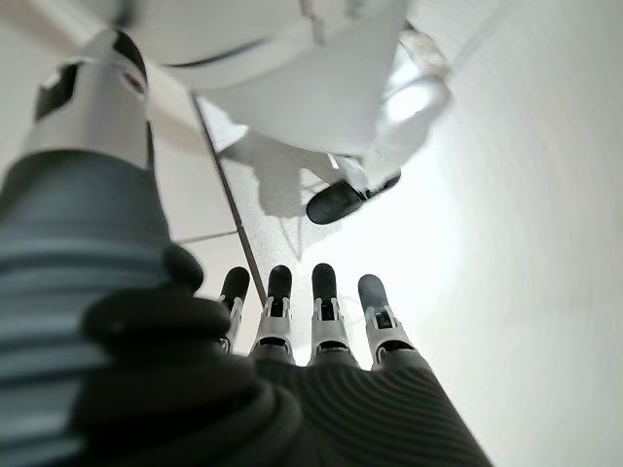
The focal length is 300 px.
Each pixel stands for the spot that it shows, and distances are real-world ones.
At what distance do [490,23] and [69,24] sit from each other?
0.630 m

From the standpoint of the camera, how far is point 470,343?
0.539m

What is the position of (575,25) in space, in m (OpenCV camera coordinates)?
(0.477, -0.319, 0.518)

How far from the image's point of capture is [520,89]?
1.748ft

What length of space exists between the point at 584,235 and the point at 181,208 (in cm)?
64.4

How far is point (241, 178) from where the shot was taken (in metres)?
0.601

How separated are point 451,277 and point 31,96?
60.9 cm

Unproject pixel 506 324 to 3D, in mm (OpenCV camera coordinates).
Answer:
(370, 186, 532)

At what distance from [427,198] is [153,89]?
19.11 inches

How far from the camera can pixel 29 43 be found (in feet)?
0.861

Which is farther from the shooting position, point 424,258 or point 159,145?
point 424,258

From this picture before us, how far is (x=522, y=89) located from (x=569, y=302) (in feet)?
1.203

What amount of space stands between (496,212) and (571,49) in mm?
297

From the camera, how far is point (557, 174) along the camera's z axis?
1.721 ft

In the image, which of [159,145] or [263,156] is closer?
[159,145]

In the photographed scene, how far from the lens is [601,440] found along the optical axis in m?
0.504

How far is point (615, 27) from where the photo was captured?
0.509 meters

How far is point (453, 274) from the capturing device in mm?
546

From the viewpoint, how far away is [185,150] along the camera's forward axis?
47.4 cm

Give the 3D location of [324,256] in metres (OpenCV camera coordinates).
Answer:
(0.065, 0.077, 0.576)
